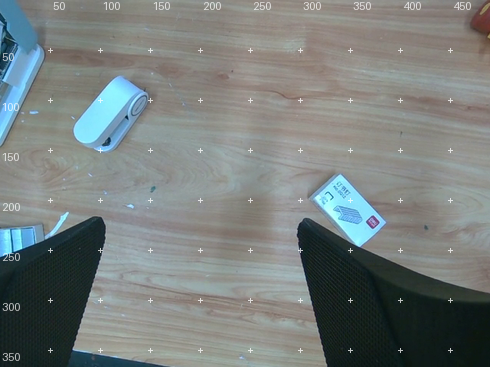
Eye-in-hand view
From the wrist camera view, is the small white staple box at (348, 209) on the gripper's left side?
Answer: No.
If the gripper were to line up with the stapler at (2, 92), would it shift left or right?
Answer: left
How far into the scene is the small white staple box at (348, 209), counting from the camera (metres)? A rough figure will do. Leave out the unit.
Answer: 0.26
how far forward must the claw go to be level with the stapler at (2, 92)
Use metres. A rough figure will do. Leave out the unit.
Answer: 0.16
